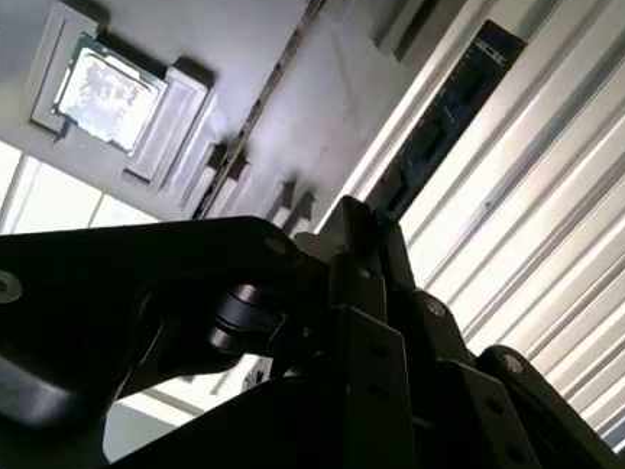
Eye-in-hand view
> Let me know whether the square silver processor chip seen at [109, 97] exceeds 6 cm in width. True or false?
False
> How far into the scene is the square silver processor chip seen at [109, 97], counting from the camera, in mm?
Around 231 mm.
